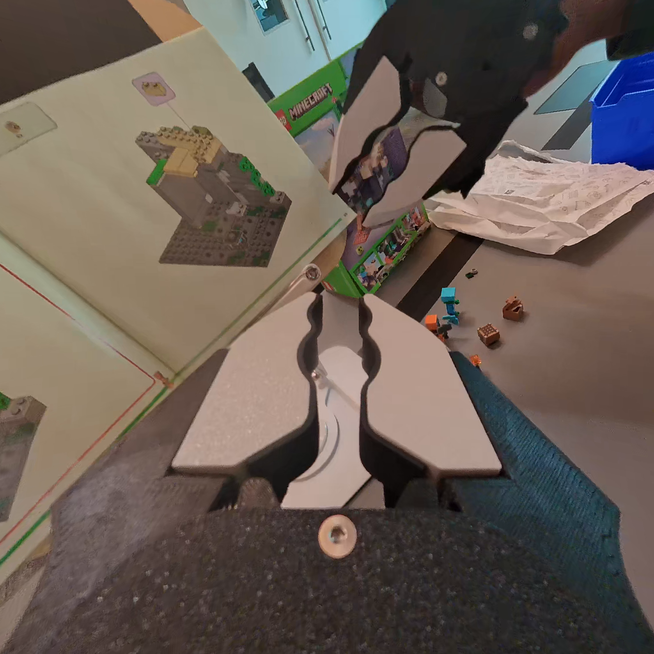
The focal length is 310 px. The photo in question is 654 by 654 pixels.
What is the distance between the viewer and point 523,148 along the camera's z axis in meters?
0.555

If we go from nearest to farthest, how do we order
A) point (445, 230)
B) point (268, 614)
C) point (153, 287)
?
point (268, 614) → point (153, 287) → point (445, 230)

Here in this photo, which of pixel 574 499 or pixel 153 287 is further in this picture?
pixel 153 287

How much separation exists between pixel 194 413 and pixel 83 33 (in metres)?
0.268

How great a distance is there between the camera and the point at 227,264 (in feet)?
0.744

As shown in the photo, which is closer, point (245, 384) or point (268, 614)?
point (268, 614)

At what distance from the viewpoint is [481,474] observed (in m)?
0.062

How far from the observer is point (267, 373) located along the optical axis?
0.284 ft

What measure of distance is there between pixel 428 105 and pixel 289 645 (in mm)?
254

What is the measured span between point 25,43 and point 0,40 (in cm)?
1.1

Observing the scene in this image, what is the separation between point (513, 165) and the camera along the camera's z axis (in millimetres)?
510

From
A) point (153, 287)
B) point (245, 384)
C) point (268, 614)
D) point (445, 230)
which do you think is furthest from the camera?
point (445, 230)

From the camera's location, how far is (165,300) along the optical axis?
210 millimetres

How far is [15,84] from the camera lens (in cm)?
18.5

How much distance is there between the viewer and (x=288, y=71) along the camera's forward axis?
14.021 feet

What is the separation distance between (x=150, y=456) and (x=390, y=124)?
21.5 cm

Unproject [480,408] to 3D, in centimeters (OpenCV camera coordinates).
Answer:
(3.7, 2.0, 7.5)

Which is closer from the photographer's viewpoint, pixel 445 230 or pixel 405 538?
pixel 405 538

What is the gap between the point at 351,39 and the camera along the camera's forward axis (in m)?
4.637

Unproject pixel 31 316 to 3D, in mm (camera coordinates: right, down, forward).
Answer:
(-159, -6, 178)

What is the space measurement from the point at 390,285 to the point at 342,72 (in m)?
0.268

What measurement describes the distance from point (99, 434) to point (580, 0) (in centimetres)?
35.4

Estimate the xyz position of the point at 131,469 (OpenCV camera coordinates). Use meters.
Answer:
(-0.038, 0.028, 0.064)
